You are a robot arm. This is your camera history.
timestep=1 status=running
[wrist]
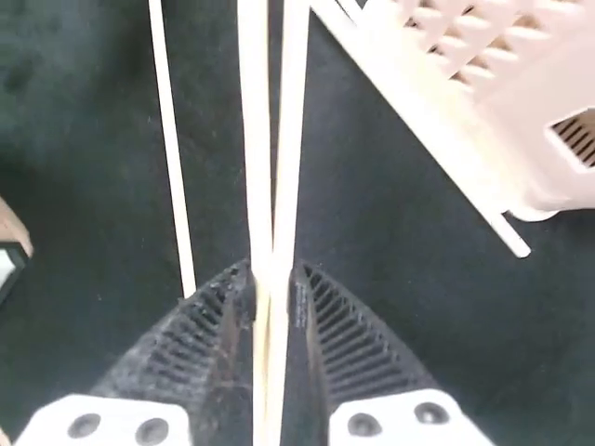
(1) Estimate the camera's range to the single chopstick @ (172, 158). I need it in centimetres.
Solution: 20.1
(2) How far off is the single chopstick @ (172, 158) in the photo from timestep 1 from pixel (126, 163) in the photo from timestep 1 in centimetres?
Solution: 2.1
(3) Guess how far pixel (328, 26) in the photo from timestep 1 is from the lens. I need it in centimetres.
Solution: 20.9
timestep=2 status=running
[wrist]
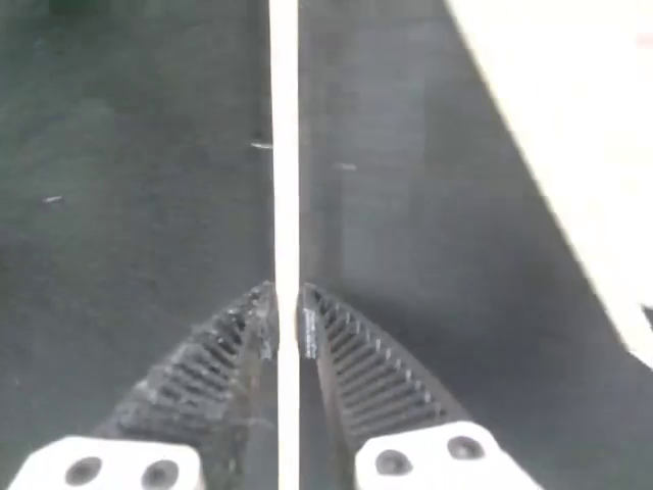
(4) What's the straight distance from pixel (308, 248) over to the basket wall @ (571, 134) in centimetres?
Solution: 8.5
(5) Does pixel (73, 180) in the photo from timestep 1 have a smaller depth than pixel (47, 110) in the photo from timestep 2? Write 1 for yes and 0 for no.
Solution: 0
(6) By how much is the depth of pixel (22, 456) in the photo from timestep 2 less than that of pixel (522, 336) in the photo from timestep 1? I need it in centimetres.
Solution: 6.2
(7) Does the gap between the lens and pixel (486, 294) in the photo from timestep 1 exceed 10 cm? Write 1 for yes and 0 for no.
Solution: 1
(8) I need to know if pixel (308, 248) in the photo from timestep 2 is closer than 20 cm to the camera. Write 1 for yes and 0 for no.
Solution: 1
